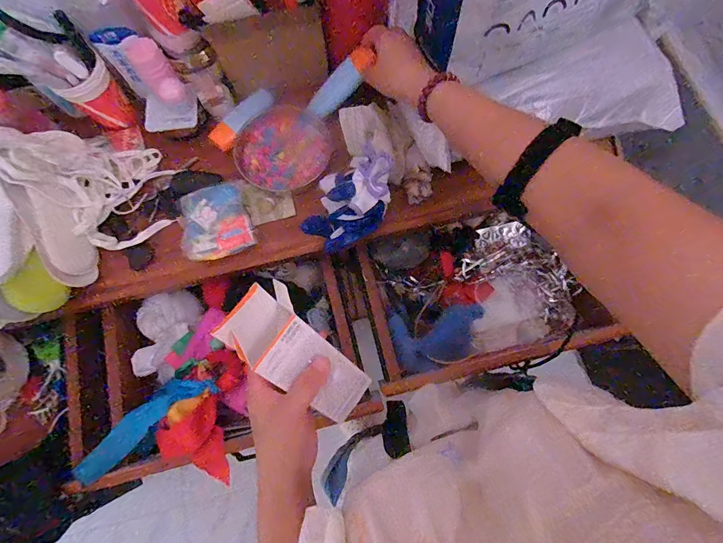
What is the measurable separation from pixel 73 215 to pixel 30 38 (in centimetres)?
21.1

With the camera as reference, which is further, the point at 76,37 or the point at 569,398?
the point at 76,37

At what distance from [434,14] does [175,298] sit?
52.0cm

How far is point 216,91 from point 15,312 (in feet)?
1.237

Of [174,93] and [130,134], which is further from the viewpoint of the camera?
[130,134]

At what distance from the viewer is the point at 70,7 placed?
41.8 cm

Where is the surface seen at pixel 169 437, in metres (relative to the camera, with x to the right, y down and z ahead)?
(-0.251, 0.217, 0.465)

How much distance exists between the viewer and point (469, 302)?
1.871 ft

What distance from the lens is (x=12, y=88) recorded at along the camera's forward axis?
49.4 centimetres

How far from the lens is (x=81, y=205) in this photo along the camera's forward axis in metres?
0.470

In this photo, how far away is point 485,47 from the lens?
401 millimetres

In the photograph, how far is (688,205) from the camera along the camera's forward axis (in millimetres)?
249

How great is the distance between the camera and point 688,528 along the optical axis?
17.1 cm

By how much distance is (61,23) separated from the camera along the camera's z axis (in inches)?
16.85

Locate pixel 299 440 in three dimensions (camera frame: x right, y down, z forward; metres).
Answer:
(-0.053, 0.144, 0.302)

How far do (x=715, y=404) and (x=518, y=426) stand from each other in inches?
4.83

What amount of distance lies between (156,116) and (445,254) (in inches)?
18.44

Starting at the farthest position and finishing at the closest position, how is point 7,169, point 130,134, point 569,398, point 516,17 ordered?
point 130,134 → point 7,169 → point 516,17 → point 569,398

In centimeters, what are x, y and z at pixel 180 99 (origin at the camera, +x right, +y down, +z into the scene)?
(-25.3, -24.0, 49.8)

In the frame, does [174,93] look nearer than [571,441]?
No

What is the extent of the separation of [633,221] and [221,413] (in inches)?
19.86

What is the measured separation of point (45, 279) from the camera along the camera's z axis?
43.4 cm

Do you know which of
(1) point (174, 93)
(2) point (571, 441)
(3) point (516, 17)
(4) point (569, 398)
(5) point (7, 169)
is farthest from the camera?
(1) point (174, 93)
